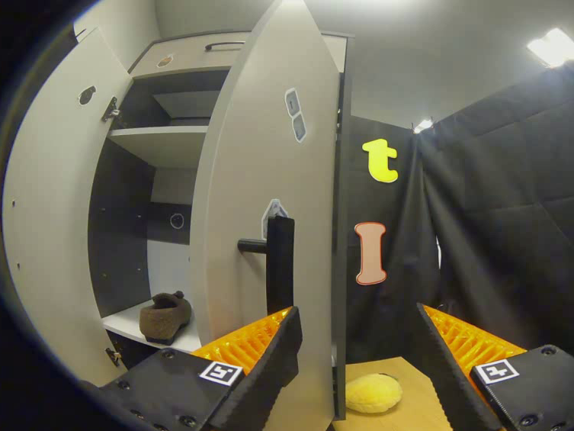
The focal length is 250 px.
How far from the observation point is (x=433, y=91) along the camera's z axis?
1001 mm

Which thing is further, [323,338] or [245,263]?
[323,338]

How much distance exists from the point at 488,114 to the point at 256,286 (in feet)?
3.75

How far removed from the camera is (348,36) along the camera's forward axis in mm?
415

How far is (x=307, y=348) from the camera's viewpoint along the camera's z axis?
255 mm

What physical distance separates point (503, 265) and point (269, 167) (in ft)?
2.90

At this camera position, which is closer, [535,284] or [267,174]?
[267,174]

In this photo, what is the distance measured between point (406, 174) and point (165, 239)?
3.558 ft

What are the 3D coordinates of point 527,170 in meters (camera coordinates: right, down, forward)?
(0.807, -0.177, 0.515)

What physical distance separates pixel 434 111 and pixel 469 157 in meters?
0.49

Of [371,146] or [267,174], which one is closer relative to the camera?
[267,174]

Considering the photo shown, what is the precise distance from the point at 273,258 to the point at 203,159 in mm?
86

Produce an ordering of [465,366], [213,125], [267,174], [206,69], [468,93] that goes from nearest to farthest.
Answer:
[465,366]
[213,125]
[267,174]
[206,69]
[468,93]

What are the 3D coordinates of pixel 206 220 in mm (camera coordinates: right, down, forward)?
(-49, 4, 143)

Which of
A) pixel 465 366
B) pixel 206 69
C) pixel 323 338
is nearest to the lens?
pixel 465 366

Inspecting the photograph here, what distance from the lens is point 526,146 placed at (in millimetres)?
516

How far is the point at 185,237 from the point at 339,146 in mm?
512

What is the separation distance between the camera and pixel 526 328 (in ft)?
1.40

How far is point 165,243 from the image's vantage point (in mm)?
651

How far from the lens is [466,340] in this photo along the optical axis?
0.07m

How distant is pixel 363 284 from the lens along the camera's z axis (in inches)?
37.68

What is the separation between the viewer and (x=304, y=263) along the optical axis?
0.869 ft

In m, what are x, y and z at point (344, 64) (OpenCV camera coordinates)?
(0.091, -0.344, 0.394)
